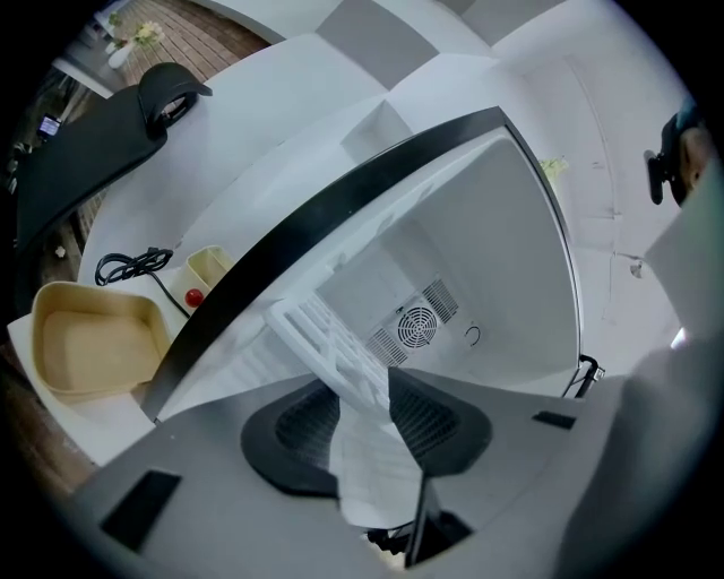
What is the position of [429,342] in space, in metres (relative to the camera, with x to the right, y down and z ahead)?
(0.130, 0.107, 0.308)

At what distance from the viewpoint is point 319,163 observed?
47.4 cm

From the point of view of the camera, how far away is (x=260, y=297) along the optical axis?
7.6 centimetres

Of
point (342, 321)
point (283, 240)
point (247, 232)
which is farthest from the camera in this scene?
point (247, 232)

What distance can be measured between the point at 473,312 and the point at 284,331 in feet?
1.18

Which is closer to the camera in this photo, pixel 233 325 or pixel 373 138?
pixel 233 325

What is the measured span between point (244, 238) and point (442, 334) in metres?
0.58

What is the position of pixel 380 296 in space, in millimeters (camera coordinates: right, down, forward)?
(32, 17, 288)

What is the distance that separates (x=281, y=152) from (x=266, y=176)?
82mm

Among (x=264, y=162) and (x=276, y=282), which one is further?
(x=264, y=162)

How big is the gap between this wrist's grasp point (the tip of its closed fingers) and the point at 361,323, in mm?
179

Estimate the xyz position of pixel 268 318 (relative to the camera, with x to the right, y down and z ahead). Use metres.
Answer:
(-0.048, 0.016, 0.081)

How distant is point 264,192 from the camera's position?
41.9 cm

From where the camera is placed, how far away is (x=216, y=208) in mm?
317

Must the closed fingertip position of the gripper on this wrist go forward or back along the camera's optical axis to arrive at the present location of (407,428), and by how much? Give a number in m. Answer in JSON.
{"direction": "back", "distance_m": 0.024}

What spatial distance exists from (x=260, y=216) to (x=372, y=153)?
17.03 inches

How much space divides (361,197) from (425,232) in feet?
0.80

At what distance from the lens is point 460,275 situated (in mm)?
292

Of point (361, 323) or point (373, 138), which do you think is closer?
point (361, 323)

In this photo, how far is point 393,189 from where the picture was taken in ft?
0.26

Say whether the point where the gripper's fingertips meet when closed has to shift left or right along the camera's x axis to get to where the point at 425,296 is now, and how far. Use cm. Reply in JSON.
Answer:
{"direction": "right", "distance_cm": 10.9}

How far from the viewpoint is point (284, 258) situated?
0.07 m

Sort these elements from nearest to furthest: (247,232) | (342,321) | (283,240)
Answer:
(283,240)
(342,321)
(247,232)

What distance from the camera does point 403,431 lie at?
9.0 centimetres

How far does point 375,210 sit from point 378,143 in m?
0.64

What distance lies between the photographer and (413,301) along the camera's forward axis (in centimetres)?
29.6

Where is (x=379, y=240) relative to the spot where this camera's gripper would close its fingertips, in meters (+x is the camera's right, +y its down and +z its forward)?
(0.022, -0.131, 0.169)
